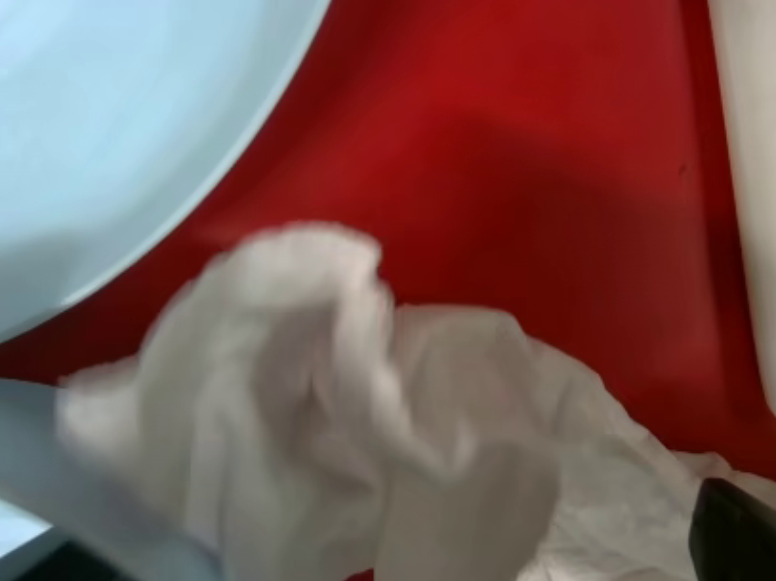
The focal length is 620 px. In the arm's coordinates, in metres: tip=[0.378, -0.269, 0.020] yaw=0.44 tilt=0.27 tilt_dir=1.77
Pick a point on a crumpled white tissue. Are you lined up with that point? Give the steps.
Crumpled white tissue: pixel (338, 423)
Spot straight below the gripper: (424, 459)
Gap right in the picture: about -0.016 m
Gap up in the picture: about 0.006 m
Picture right, in the arm's axes = (cos(yaw), sin(yaw)) = (cos(0.44), sin(0.44)) = (0.905, 0.426)
Picture up, in the arm's axes = (-sin(yaw), cos(yaw)) = (-0.426, 0.905)
Move = gap right * picture right + gap up * picture up = -0.016 * (0.905, 0.426) + 0.006 * (-0.426, 0.905) = (-0.017, -0.001) m
New position = tip + move = (0.378, -0.269) + (-0.017, -0.001) = (0.361, -0.270) m
Length of the move = sqrt((-0.017)^2 + (-0.001)^2) = 0.017 m
Lined up (within 0.02 m)? 0.017 < 0.02, so yes
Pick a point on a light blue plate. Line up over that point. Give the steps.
Light blue plate: pixel (18, 98)
Spot straight below the gripper: (424, 459)
Gap right in the picture: about -0.065 m
Gap up in the picture: about 0.062 m
Picture right, in the arm's axes = (cos(yaw), sin(yaw)) = (cos(0.44), sin(0.44)) = (0.905, 0.426)
Picture up, in the arm's axes = (-sin(yaw), cos(yaw)) = (-0.426, 0.905)
Move = gap right * picture right + gap up * picture up = -0.065 * (0.905, 0.426) + 0.062 * (-0.426, 0.905) = (-0.085, 0.028) m
New position = tip + move = (0.378, -0.269) + (-0.085, 0.028) = (0.293, -0.241) m
Length of the move = sqrt((-0.085)^2 + 0.028^2) = 0.089 m
Lined up to begin with (within 0.02 m)? 0.089 >= 0.02, so no
